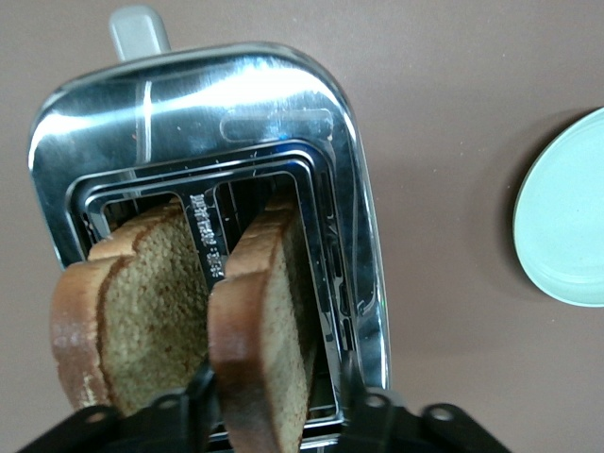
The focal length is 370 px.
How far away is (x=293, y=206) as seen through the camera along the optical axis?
185mm

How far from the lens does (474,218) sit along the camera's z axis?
14.03 inches

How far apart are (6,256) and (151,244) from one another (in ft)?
1.000

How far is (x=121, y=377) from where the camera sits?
0.139m

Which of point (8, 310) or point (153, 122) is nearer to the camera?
point (153, 122)

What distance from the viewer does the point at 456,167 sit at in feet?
1.118

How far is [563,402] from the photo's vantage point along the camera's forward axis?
429mm

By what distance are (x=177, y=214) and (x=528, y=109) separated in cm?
31.6

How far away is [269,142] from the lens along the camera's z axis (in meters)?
0.153

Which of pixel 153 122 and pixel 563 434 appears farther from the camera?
pixel 563 434

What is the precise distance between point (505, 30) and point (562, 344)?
0.334 metres

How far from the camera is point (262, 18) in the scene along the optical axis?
0.301 metres

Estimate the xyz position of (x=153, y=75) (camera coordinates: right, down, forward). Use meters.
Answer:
(-0.062, -0.063, 0.148)

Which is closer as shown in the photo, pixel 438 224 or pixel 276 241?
pixel 276 241

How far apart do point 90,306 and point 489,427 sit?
48.2 centimetres

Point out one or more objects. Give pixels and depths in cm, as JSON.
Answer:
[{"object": "toaster", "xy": [349, 142], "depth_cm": 15.5}]

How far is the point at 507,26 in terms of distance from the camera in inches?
11.98

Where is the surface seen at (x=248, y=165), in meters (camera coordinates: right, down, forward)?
(-0.024, -0.028, 0.157)
